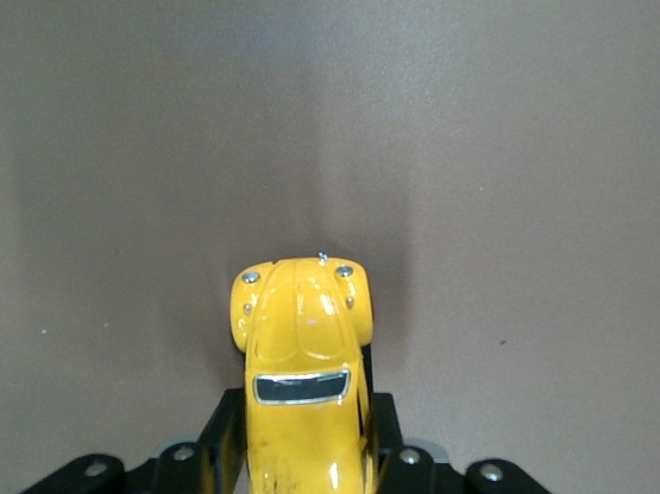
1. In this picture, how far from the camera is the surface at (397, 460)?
Roughly 4.4 inches
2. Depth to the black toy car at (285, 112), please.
No black toy car in view, so I can't say.
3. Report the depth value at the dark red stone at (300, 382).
The camera can't see the dark red stone from here.
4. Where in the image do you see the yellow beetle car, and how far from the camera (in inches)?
(301, 379), 5.3 inches
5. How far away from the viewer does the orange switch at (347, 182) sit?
This photo doesn't show any orange switch.
